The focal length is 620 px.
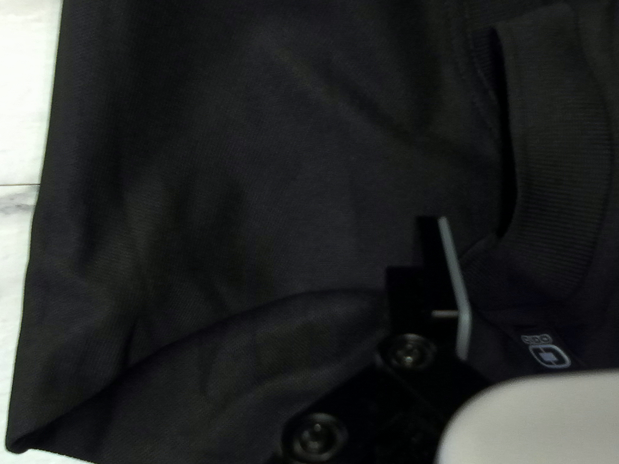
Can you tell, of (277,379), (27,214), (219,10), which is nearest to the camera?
(219,10)

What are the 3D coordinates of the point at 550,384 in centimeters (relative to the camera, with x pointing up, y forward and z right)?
(-1.9, 7.4, 3.0)

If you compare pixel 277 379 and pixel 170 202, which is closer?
pixel 170 202

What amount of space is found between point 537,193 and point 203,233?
104mm

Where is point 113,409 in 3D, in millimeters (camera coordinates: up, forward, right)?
(-59, 212, -64)

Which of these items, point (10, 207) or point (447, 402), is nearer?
point (447, 402)

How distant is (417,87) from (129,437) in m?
0.15

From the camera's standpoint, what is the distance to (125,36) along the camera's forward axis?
166mm

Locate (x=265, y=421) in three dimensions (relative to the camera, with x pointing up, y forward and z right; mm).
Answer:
(-65, 215, -15)

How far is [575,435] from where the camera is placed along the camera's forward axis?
6.7 cm

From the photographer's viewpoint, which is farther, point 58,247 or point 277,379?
point 277,379

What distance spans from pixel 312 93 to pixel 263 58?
0.055 ft

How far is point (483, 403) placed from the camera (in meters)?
0.07

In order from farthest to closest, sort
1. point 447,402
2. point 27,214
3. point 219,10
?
point 27,214 → point 219,10 → point 447,402

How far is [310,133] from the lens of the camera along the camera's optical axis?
18.7cm

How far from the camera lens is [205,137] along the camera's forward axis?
7.45 inches

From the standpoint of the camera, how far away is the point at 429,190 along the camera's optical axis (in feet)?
0.63

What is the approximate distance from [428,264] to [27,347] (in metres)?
0.12

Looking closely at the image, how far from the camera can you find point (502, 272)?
0.672ft

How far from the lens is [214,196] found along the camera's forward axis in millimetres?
195

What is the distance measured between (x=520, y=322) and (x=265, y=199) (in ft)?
0.35

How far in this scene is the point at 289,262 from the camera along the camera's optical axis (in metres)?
0.21

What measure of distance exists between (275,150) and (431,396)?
0.12 metres
